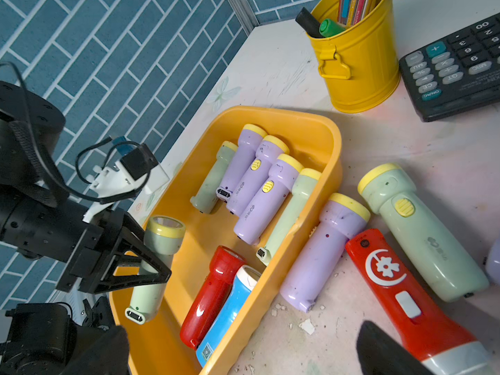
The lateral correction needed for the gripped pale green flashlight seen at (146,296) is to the left.
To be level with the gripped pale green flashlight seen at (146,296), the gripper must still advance 12.5 centimetres.
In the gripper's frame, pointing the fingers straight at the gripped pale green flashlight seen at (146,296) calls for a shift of 10.2 centimetres to the left and 12.0 centimetres down.
